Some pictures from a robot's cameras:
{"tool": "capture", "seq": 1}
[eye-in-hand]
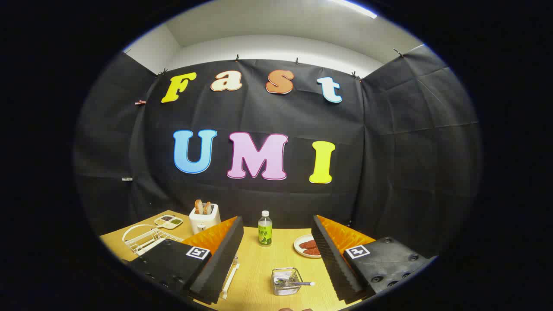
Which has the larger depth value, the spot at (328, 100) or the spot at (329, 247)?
the spot at (328, 100)
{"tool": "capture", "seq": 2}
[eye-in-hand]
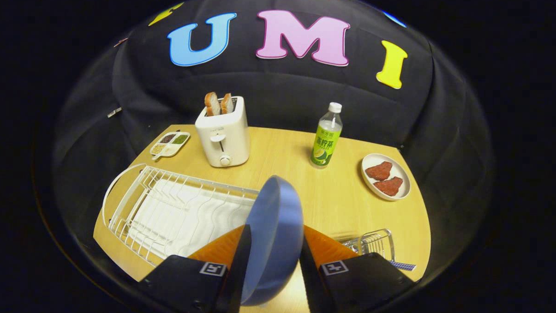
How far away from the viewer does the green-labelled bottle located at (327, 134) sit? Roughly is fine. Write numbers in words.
thirty-four centimetres
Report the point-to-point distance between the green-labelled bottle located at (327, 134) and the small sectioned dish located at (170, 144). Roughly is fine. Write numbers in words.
fifty-two centimetres
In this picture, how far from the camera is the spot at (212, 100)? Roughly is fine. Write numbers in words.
thirty-four centimetres
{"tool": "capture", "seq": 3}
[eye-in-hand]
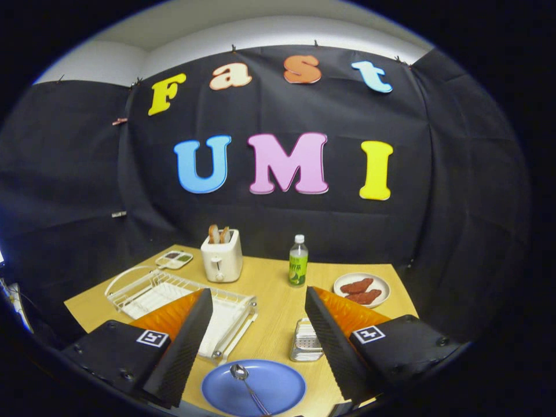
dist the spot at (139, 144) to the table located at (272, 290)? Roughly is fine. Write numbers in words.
one hundred six centimetres
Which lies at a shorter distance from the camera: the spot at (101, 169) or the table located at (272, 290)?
the table located at (272, 290)
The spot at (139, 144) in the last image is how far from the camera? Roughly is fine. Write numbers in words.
seventy-nine centimetres
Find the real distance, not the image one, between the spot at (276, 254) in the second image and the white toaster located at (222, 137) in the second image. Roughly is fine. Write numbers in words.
thirty centimetres
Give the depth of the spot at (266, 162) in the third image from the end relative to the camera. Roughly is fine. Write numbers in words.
seventy-seven centimetres
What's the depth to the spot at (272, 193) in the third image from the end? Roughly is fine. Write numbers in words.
seventy-eight centimetres
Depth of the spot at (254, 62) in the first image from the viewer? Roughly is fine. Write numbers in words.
seventy-four centimetres
